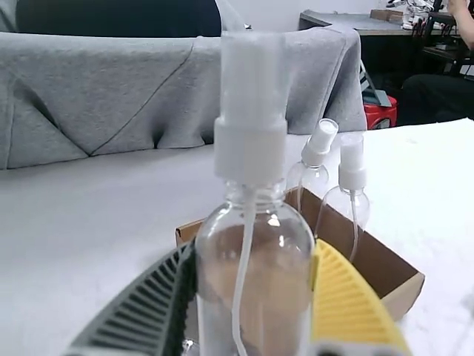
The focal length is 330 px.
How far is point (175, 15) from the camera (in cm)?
55.5
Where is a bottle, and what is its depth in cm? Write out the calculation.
Pixel: (348, 199)
Opposite edges: (330, 190), (368, 201)
Span in pixels = √((368 - 330)² + (201 - 190)²) = 40 px
Real span ≈ 3.3 cm
Distance from the camera = focal length · real span / span in pixels = 330 · 3.3 / 40 = 27.2 cm
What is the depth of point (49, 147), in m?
0.41
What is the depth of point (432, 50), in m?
1.41
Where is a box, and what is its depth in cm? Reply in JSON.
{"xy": [375, 259], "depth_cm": 30.4}
